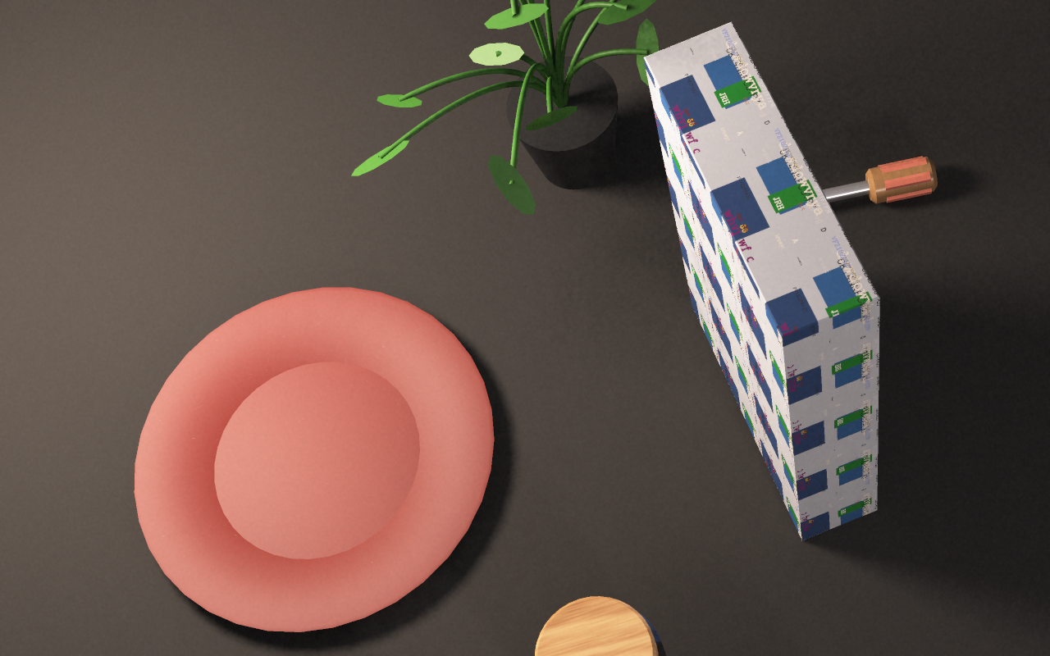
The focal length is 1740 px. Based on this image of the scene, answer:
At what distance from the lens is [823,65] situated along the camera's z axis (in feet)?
4.245

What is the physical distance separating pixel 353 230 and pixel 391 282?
0.057 m

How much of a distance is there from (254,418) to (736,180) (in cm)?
46.9

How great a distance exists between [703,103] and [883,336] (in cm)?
31.8

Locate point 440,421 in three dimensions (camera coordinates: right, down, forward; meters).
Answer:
(-0.059, 0.065, 1.207)

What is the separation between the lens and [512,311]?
1.247 metres

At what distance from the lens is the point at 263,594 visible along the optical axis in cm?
116.9

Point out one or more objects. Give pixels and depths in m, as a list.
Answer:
- screwdriver [891, 182]: 1.210 m

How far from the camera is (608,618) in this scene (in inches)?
39.85

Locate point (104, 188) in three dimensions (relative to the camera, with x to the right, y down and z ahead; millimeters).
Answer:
(-329, -109, 1359)

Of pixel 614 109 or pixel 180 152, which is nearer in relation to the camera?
pixel 614 109

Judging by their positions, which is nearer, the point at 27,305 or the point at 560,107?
the point at 560,107

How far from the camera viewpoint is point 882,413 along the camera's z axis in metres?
1.162

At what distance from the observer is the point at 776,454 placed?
1083 mm

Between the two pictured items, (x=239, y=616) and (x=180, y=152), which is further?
(x=180, y=152)

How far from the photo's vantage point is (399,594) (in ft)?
3.767

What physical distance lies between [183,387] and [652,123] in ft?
1.299

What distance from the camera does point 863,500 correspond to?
3.635 ft
